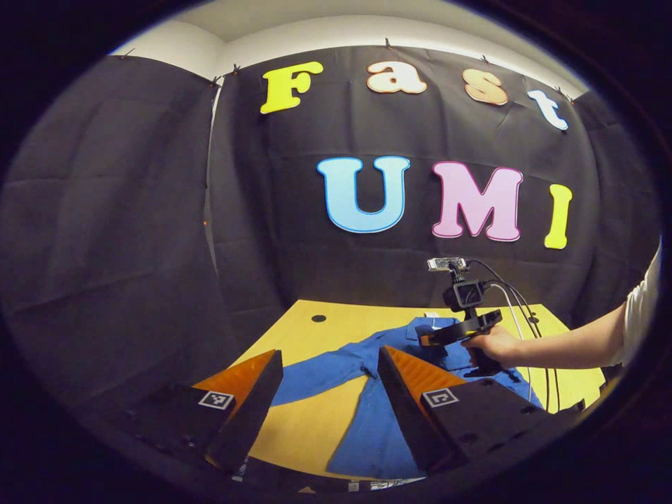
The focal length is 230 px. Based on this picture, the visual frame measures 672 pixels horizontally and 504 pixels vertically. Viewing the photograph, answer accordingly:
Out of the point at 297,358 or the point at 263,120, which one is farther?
the point at 263,120

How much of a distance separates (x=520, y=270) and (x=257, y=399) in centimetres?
104.7

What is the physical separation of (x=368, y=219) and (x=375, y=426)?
2.338 ft

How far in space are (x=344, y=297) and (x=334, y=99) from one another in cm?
90.8

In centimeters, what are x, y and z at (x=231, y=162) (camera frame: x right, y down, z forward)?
(-43.4, -43.4, 79.9)

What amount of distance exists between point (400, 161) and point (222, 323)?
3.422ft

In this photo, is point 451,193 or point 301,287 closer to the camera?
point 451,193

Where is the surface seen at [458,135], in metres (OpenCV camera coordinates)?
(0.442, -0.479, 0.618)

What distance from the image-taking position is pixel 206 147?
752 mm

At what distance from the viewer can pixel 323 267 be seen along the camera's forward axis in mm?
900

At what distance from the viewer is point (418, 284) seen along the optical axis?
0.844 m

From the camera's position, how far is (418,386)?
85 millimetres

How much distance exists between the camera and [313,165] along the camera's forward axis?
768mm

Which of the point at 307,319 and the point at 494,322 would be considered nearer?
the point at 494,322

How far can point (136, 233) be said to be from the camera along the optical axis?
525 millimetres

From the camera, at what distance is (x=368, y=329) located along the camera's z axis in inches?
27.44

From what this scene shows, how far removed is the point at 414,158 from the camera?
69.1 centimetres
